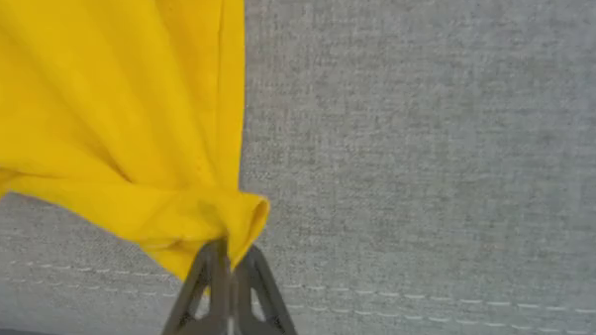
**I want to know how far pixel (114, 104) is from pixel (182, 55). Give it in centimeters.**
Around 2.1 cm.

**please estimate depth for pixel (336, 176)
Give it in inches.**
Around 5.3 in.

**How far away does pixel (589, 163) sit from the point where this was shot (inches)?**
Around 5.1 in.

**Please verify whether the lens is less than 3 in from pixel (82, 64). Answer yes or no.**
No.

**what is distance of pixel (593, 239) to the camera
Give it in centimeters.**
Around 13.3 cm.

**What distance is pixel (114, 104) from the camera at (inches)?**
Around 4.7 in.

